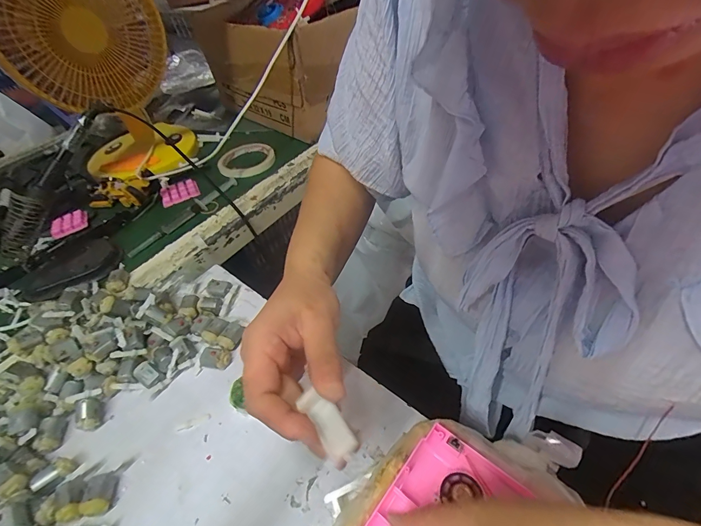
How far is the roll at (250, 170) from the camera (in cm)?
62.7
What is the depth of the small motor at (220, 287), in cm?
42.0
